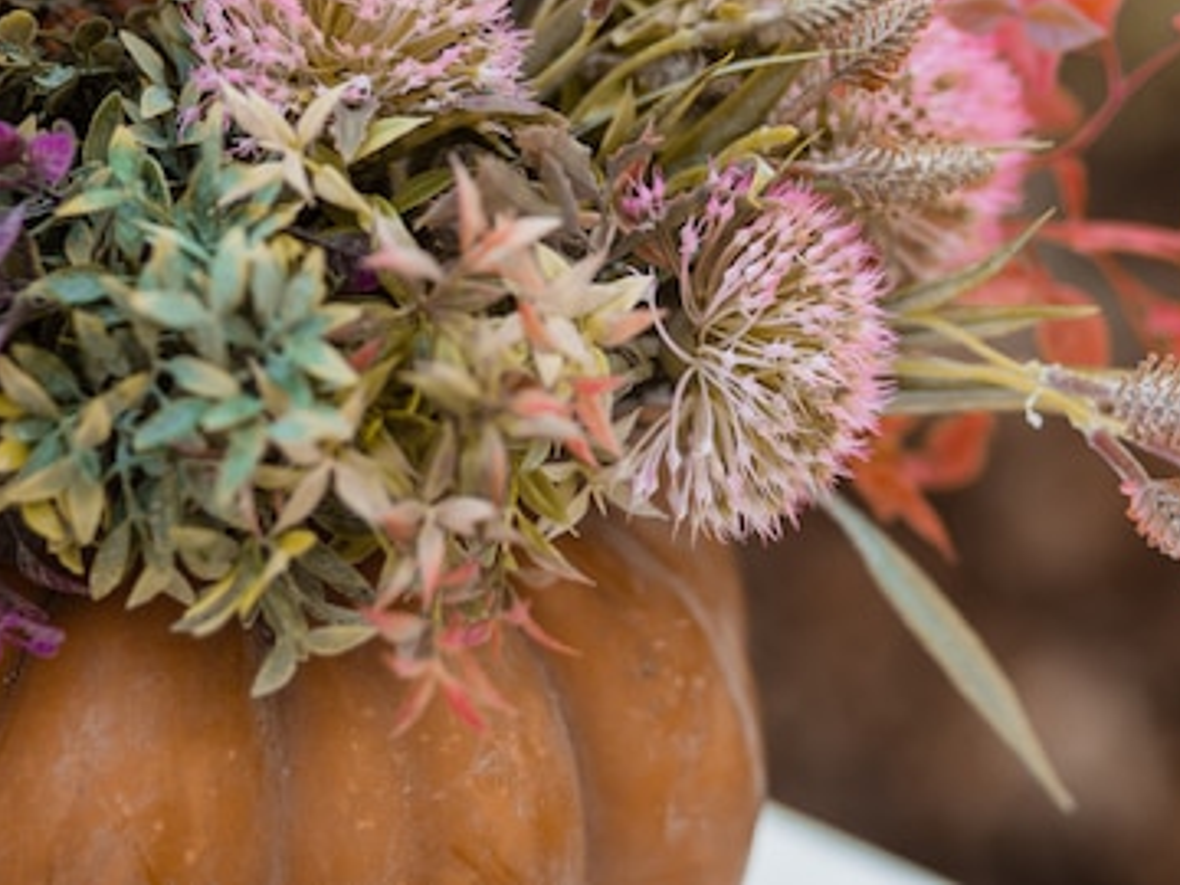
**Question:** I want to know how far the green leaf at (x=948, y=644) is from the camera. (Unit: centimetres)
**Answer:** 54.6

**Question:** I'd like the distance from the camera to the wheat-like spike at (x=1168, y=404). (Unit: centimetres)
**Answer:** 47.1

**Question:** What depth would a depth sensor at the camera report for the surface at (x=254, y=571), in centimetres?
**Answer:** 43.4

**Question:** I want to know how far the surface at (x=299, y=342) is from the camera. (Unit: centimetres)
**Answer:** 42.2

